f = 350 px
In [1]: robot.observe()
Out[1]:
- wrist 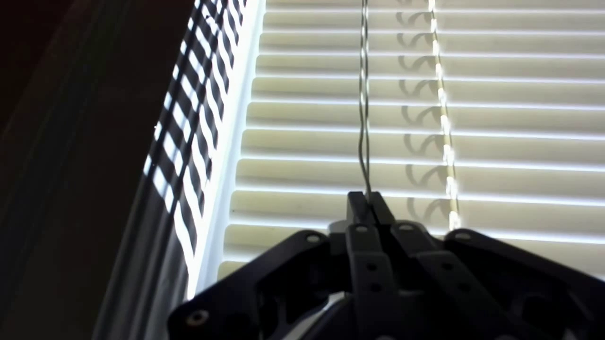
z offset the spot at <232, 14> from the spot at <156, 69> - 5 centimetres
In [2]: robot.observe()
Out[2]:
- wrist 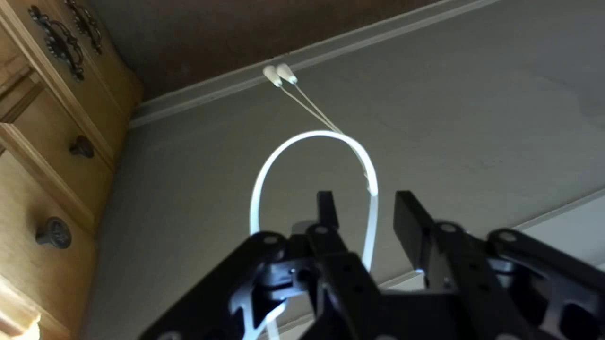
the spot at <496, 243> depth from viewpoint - 12 centimetres
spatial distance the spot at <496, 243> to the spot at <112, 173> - 58 centimetres
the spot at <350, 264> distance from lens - 10 centimetres
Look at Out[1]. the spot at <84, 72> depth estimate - 21 centimetres
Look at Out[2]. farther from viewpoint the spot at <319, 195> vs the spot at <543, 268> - the spot at <319, 195>
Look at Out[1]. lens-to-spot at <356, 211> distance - 15 centimetres
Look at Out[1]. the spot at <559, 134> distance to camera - 21 centimetres
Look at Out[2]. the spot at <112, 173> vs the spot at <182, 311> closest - the spot at <182, 311>
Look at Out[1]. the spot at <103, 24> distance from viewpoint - 23 centimetres
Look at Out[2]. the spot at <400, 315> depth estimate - 8 centimetres
